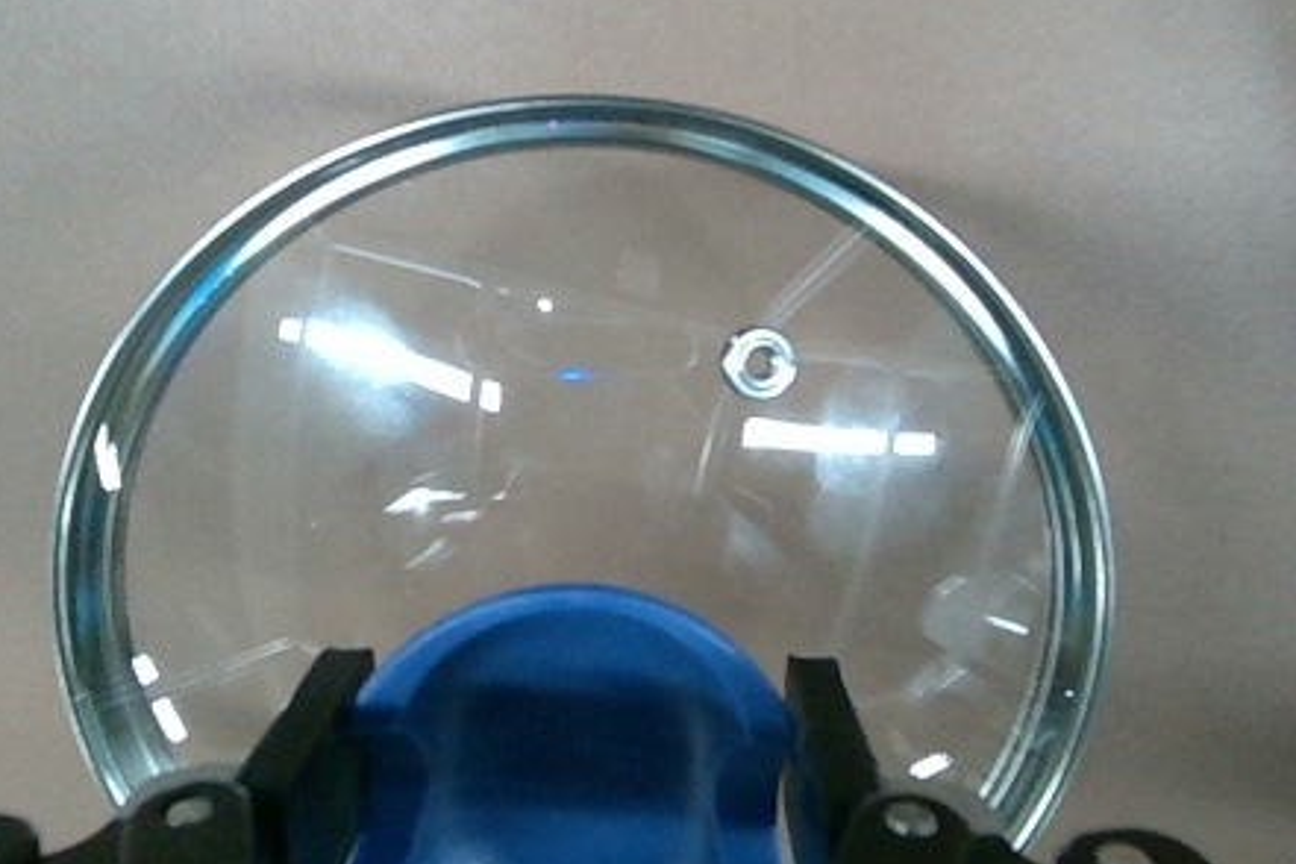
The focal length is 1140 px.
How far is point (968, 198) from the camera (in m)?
0.27
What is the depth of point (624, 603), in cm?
14.7
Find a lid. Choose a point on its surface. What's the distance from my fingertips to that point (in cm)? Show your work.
Where the fingertips would meet: pixel (578, 754), depth ≈ 16.4 cm
Lid: pixel (645, 348), depth ≈ 26.6 cm
Forward = object depth - fingertip depth = 26.6 - 16.4 = 10.2 cm
Right of the fingertips ≈ 0.9 cm
Down from the fingertips ≈ -5.7 cm
Total distance = √(forward² + right² + down²) = √(10.2² + 0.9² + (-5.7)²) = 11.7 cm
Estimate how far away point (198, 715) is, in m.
0.28
